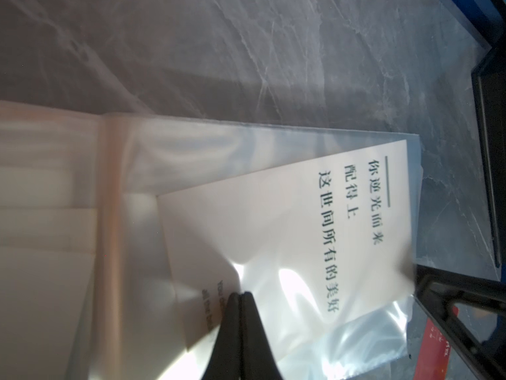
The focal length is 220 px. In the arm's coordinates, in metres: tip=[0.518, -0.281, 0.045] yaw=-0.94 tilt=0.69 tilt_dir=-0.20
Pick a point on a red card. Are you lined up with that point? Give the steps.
Red card: pixel (435, 351)
Going straight down, the gripper lands at: (219, 281)
Offset right in the picture ~ 0.274 m
Offset up in the picture ~ -0.143 m
Picture right, in the arm's axes = (cos(yaw), sin(yaw)) = (cos(-0.94), sin(-0.94)) = (0.590, -0.808)
Picture up, in the arm's axes = (-sin(yaw), cos(yaw)) = (0.808, 0.590)
Move = offset right * picture right + offset up * picture up = 0.274 * (0.590, -0.808) + (-0.143) * (0.808, 0.590) = (0.046, -0.306) m
New position = tip + move = (0.518, -0.281) + (0.046, -0.306) = (0.564, -0.587) m
Distance to move = sqrt(0.046**2 + (-0.306)**2) = 0.309 m
Lined up (within 0.02 m)? 0.309 >= 0.02, so no
